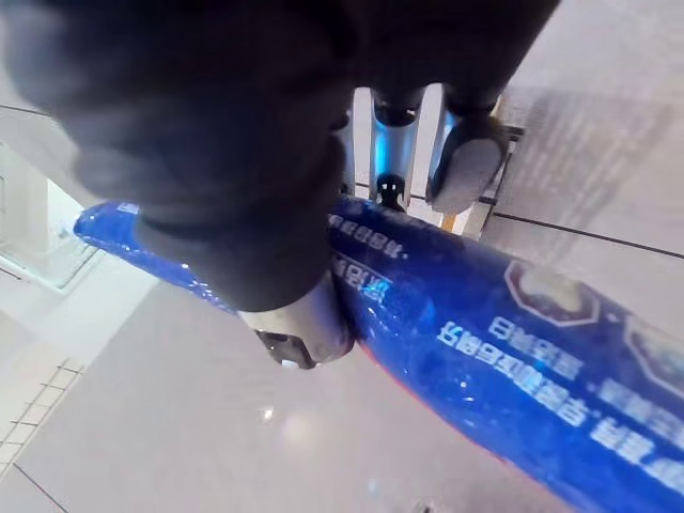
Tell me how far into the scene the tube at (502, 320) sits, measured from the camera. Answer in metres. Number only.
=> 0.079
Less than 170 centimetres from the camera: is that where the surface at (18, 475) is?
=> yes
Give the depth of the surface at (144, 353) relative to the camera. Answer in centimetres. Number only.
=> 96.5
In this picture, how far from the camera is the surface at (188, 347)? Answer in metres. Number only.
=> 0.960
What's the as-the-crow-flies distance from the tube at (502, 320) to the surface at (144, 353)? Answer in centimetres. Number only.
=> 110.1
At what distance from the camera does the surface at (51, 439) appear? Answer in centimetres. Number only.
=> 91.6
